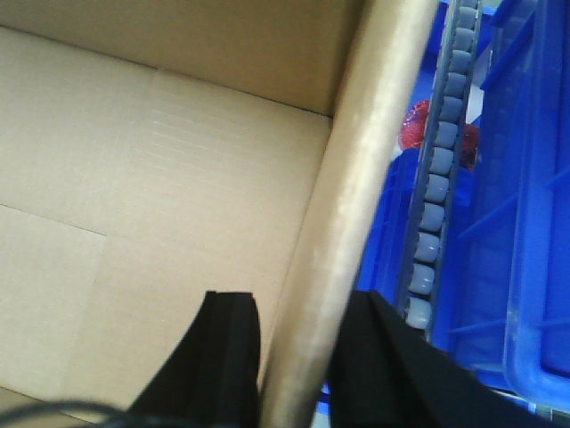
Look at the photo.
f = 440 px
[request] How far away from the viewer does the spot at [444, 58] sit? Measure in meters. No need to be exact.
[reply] 0.55 m
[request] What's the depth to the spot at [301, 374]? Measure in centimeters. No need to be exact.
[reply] 9 cm
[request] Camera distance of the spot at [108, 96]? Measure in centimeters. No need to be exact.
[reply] 32 cm
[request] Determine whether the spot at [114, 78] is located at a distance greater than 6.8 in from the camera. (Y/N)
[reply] Y
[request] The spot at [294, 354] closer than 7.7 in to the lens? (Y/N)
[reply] Y
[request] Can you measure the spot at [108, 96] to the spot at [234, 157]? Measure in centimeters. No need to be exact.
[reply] 10 cm
